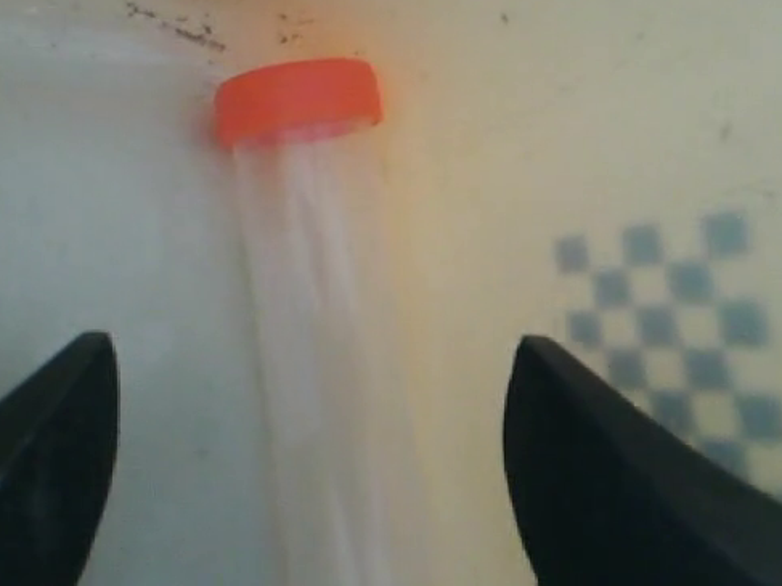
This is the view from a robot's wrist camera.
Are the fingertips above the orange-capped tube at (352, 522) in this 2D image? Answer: Yep
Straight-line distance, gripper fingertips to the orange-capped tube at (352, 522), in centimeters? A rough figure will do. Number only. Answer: 6
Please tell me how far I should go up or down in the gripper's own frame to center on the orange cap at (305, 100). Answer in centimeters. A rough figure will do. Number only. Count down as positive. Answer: -3
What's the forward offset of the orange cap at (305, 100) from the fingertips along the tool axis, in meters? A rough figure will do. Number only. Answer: 0.05
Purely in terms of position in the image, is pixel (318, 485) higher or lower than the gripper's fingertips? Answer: Lower
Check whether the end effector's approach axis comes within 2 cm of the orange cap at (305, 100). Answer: Nope
